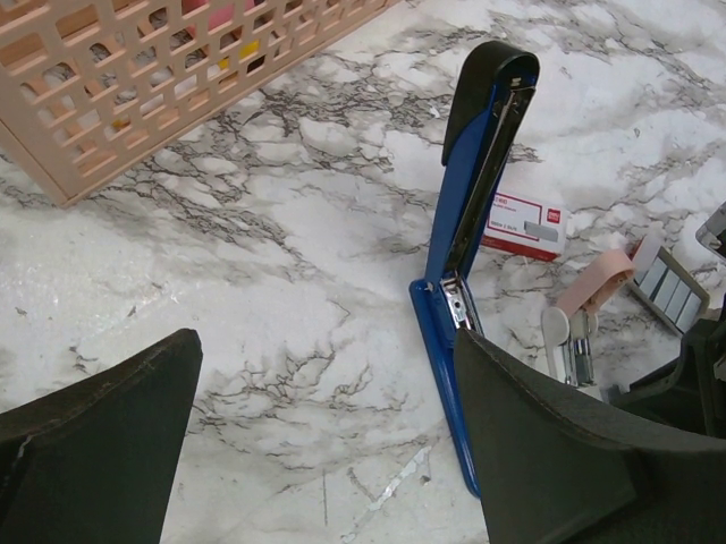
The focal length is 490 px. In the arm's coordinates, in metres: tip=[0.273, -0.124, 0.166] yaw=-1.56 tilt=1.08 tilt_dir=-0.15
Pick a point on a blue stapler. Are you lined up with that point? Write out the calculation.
Blue stapler: pixel (499, 70)
Spot straight below the gripper: (261, 353)
Offset right in the picture: about 0.075 m
Offset up in the picture: about 0.112 m
Picture right, in the arm's axes = (cos(yaw), sin(yaw)) = (cos(-1.56), sin(-1.56)) = (0.011, -1.000)
Picture up, in the arm's axes = (-sin(yaw), cos(yaw)) = (1.000, 0.011)
Move = offset right * picture right + offset up * picture up = 0.075 * (0.011, -1.000) + 0.112 * (1.000, 0.011) = (0.113, -0.074) m
Target = tip + move = (0.273, -0.124) + (0.113, -0.074) = (0.386, -0.198) m
Distance to move = sqrt(0.113^2 + (-0.074)^2) = 0.135 m
Lined up (within 0.02 m)? 0.135 >= 0.02, so no
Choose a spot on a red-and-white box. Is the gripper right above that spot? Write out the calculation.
Red-and-white box: pixel (526, 220)
Spot straight below the gripper: (261, 353)
Offset right in the picture: about 0.178 m
Offset up in the picture: about 0.093 m
Picture right, in the arm's axes = (cos(yaw), sin(yaw)) = (cos(-1.56), sin(-1.56)) = (0.011, -1.000)
Picture up, in the arm's axes = (-sin(yaw), cos(yaw)) = (1.000, 0.011)
Move = offset right * picture right + offset up * picture up = 0.178 * (0.011, -1.000) + 0.093 * (1.000, 0.011) = (0.095, -0.177) m
Target = tip + move = (0.273, -0.124) + (0.095, -0.177) = (0.368, -0.301) m
Distance to move = sqrt(0.095^2 + (-0.177)^2) = 0.201 m
Lined up (within 0.02 m)? 0.201 >= 0.02, so no
